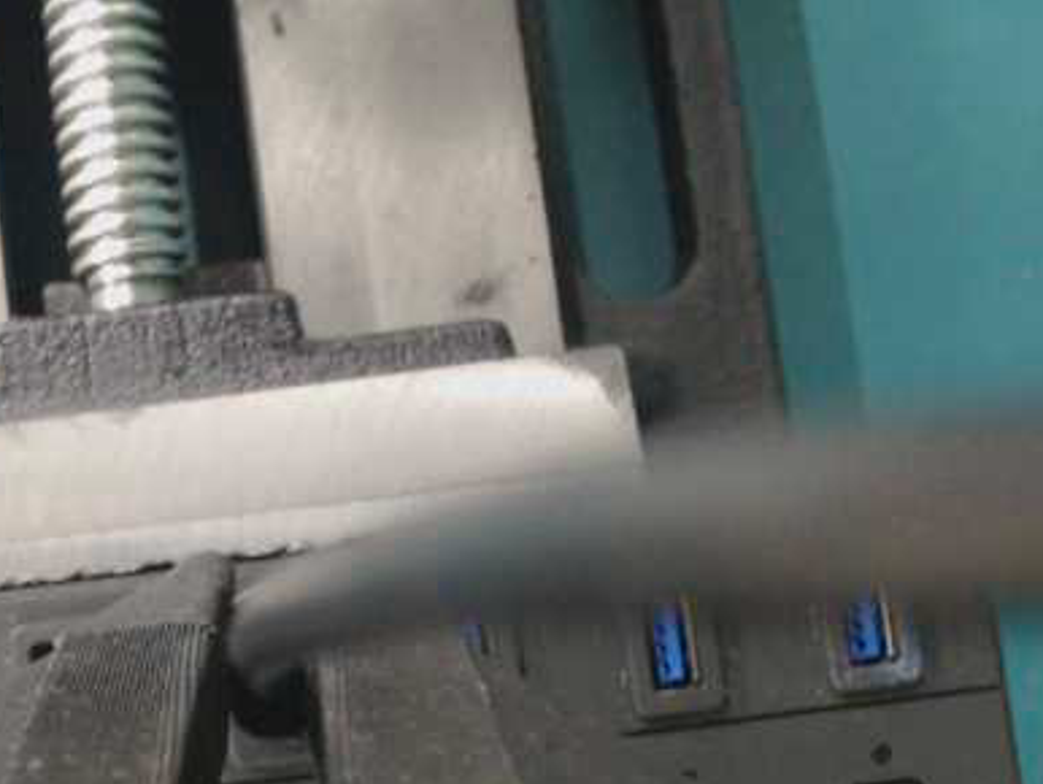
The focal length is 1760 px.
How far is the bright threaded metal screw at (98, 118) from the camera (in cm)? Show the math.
Actual size ≈ 1.3 cm
Opposite edges: (54, 124), (175, 110)
Apparent size = √((175 − 54)² + (124 − 110)²) = 122 px
Distance from the camera = focal length × actual size / apparent size = 1760 × 1.3 / 122 = 18.8 cm
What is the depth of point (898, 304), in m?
0.235
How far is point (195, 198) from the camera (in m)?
0.223
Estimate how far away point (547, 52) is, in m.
0.226
